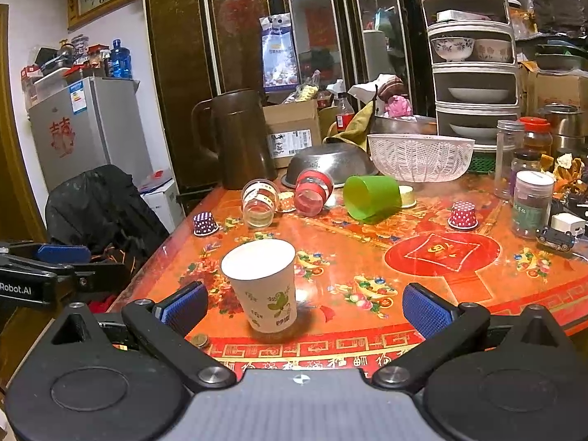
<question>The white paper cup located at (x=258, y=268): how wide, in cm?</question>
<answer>Maybe 5.8 centimetres.</answer>
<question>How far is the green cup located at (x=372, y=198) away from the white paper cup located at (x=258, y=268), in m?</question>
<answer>Best guess: 0.271 metres.</answer>
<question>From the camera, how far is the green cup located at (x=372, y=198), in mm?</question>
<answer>About 483 millimetres from the camera.</answer>
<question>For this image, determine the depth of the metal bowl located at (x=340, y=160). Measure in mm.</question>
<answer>It's about 713 millimetres away.</answer>
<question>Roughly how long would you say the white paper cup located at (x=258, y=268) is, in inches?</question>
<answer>Best guess, 3.7 inches.</answer>
